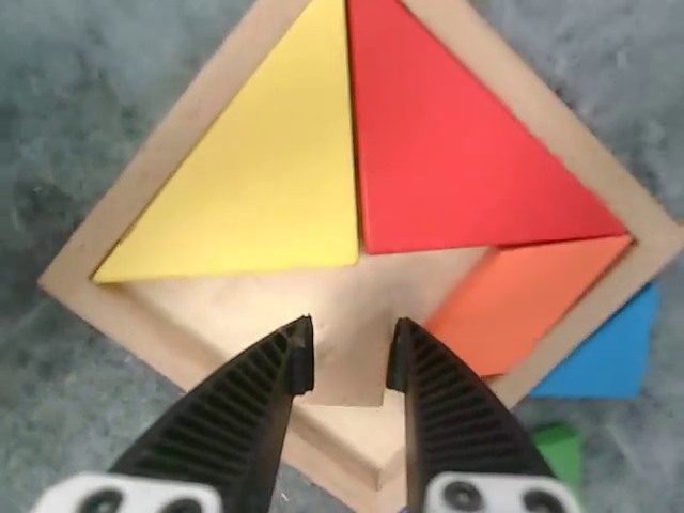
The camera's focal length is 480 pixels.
* **sensor-to-pixel 403,358 distance:** 11.3cm.
* **pixel 120,125/pixel 678,421 closer to camera:** Pixel 120,125.
* **the wooden tray at 161,342 / pixel 403,358 distance:** 6.6cm.
* **more distant of pixel 537,104 / pixel 387,445:** Pixel 387,445.
* **distance from camera to the wooden tray at 161,342:** 13.3cm.
* **pixel 170,20 range from camera:** 12.2cm.
* **pixel 364,124 distance from viewpoint:** 11.9cm.
